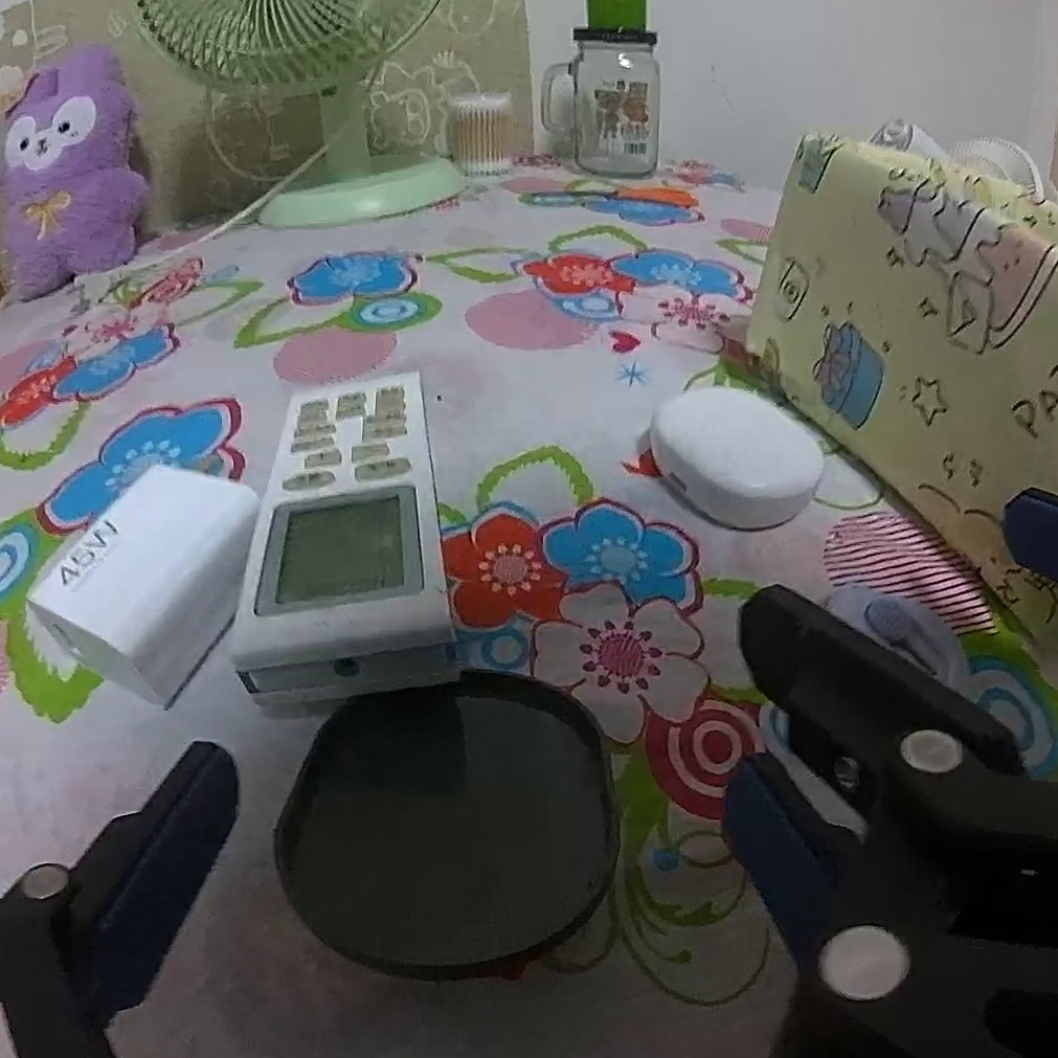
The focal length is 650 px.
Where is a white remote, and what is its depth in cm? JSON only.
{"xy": [344, 583], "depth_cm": 12.9}
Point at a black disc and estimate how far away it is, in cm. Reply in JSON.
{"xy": [449, 834], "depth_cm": 9.7}
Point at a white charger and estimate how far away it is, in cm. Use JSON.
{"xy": [728, 451], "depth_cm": 16.9}
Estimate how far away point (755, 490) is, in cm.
16.1
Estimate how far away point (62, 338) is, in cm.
32.7
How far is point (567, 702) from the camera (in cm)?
12.2
